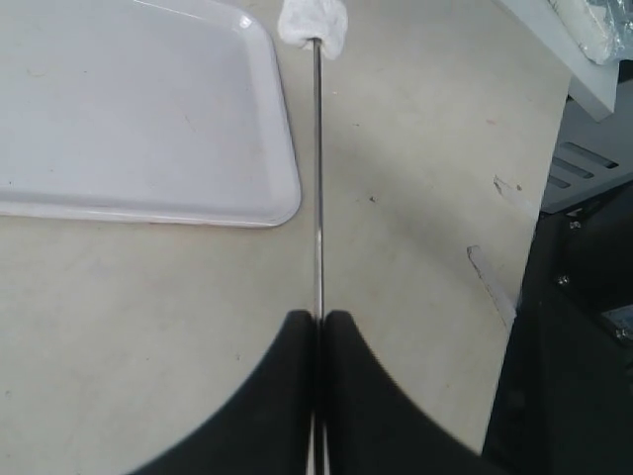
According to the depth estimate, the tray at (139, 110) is thirty-one centimetres from the camera.
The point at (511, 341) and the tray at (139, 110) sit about thirty-two centimetres from each other.
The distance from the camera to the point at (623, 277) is thirty-eight centimetres.
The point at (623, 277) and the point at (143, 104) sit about thirty-seven centimetres from each other.
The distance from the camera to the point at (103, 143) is twenty-eight centimetres.
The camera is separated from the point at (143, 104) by thirty-one centimetres.
